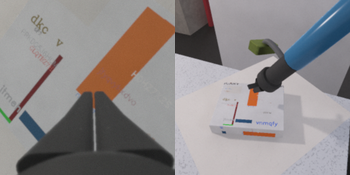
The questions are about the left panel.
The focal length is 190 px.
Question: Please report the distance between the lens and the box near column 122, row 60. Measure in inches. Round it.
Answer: Its depth is about 6 in.

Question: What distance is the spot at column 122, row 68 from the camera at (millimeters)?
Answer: About 148 mm.

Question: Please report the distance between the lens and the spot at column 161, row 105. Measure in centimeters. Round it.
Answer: That's 14 cm.

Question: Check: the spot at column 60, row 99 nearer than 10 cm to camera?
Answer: Nope.

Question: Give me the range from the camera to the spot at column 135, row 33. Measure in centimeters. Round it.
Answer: Looks like 14 cm.

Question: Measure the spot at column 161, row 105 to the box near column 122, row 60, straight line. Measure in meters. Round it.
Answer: About 0.04 m, straight-line.

